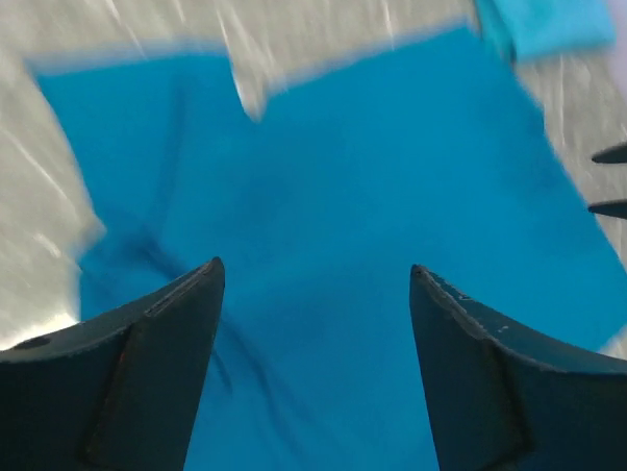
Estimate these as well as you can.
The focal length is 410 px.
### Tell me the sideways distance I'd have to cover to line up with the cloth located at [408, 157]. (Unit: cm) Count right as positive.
+8.8

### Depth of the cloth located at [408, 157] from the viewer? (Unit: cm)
45.5

